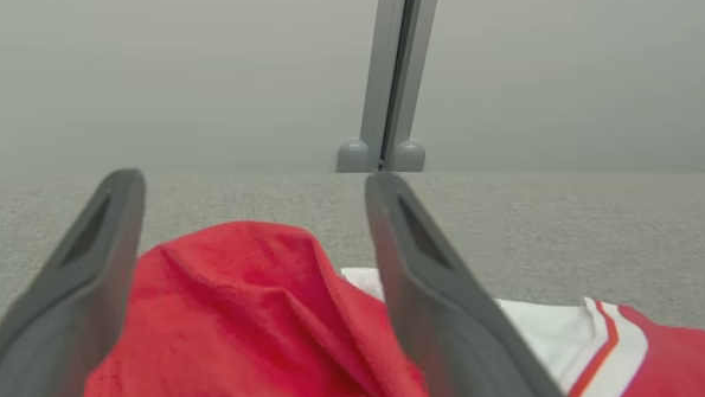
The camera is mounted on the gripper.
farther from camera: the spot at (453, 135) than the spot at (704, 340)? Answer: Yep.
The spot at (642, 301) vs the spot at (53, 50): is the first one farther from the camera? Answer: Nope.
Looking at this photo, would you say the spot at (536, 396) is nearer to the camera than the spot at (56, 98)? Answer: Yep.
